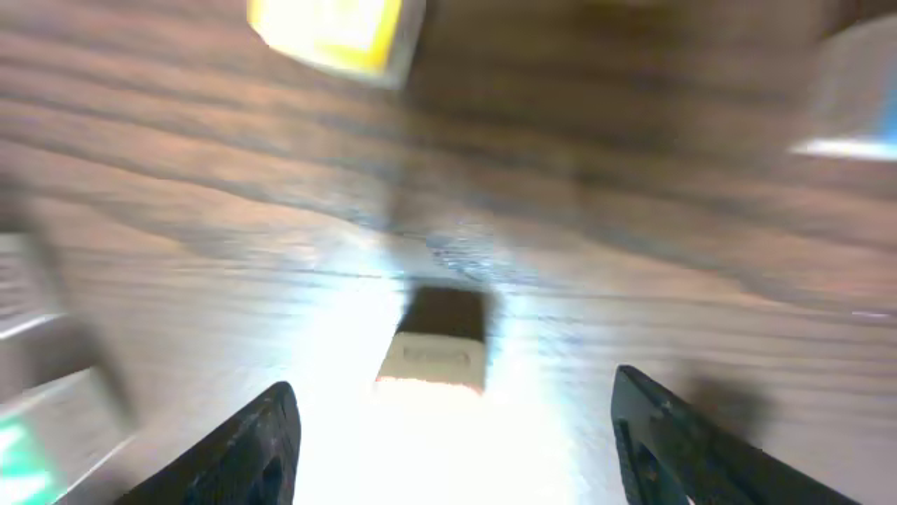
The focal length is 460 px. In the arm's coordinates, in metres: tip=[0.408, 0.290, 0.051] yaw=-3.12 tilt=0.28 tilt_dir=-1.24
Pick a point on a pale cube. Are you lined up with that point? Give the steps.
Pale cube: pixel (437, 344)
Going straight down, the gripper lands at: (455, 355)
Offset right in the picture ≈ -0.006 m
Offset up in the picture ≈ -0.002 m
Picture right, in the arm's axes = (cos(yaw), sin(yaw)) = (cos(-3.12), sin(-3.12)) = (-1.000, -0.022)
Picture up, in the arm's axes = (-sin(yaw), cos(yaw)) = (0.022, -1.000)
Move = offset right * picture right + offset up * picture up = -0.006 * (-1.000, -0.022) + (-0.002) * (0.022, -1.000) = (0.006, 0.002) m
Target = tip + move = (0.408, 0.290) + (0.006, 0.002) = (0.414, 0.292) m
Length of the move = sqrt(0.006^2 + 0.002^2) = 0.006 m
Lined up (within 0.02 m)? 0.006 < 0.02, so yes
